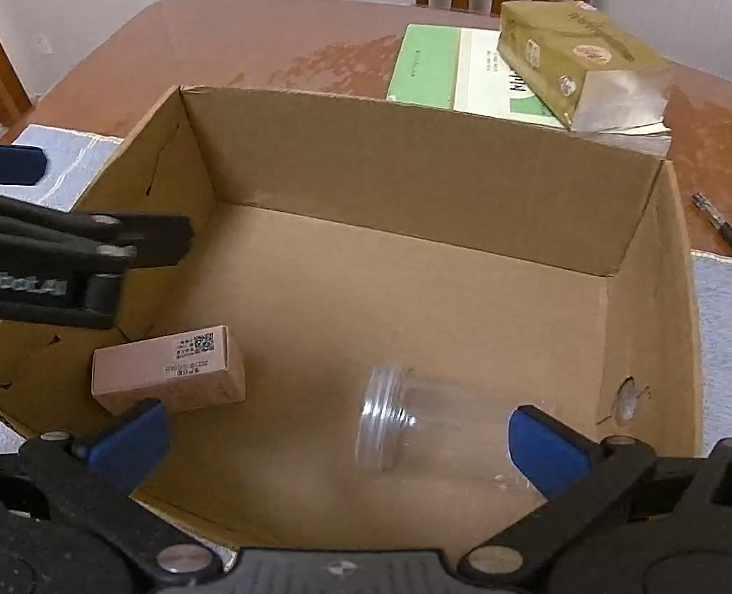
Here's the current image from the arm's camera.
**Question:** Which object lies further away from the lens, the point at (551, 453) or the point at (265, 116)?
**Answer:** The point at (265, 116)

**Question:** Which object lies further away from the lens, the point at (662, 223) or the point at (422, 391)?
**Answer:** The point at (422, 391)

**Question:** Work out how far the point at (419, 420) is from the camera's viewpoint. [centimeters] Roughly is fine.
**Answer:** 27 cm

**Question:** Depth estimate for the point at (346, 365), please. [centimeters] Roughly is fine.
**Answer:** 29 cm

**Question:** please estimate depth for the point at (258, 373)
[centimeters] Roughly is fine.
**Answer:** 29 cm

